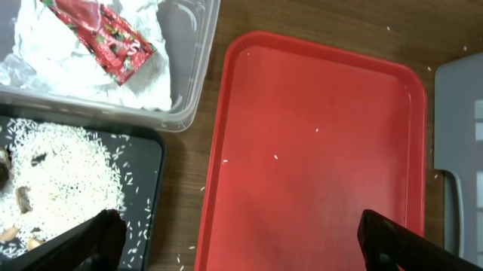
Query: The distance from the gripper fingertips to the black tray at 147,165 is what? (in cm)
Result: around 21.9 cm
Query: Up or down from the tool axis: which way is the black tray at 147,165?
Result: down
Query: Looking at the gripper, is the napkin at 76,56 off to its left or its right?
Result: left
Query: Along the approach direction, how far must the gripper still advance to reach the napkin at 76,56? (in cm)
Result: around 20.6 cm
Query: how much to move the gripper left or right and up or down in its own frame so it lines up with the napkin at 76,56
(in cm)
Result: 18.1 cm left / 3.4 cm up
